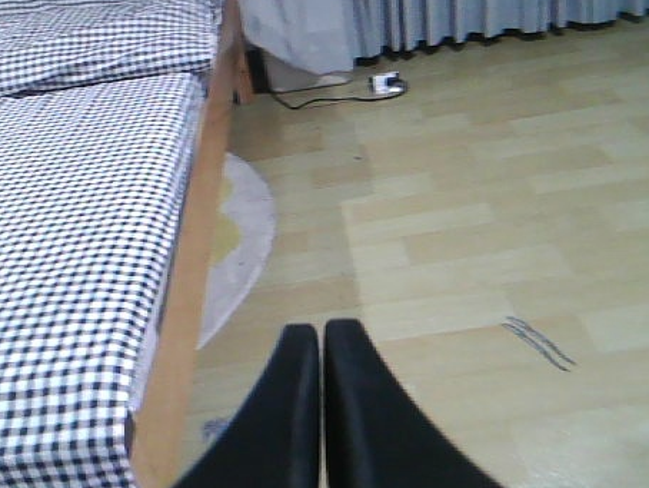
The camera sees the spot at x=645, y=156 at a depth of 1.98 m.
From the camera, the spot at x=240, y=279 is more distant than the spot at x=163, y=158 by 0.47 m.
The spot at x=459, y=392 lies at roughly 1.36 m from the camera.
